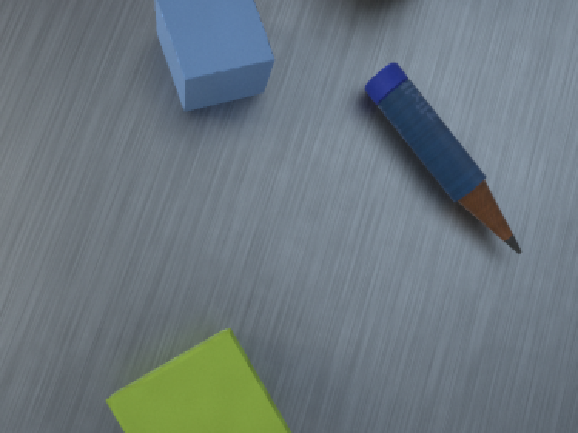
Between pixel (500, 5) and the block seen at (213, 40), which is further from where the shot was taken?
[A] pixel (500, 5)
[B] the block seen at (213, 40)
[A]

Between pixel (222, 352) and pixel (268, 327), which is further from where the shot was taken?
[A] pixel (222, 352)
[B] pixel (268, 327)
[B]

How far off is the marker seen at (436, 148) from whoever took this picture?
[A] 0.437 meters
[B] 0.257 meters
[B]

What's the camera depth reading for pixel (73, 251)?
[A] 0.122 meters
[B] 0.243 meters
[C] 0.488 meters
[B]

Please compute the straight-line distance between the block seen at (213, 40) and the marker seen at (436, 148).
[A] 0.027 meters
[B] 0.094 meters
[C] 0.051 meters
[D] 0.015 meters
[B]

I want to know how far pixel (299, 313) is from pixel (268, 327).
0.013 meters

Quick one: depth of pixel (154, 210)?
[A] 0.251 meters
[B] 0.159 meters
[A]

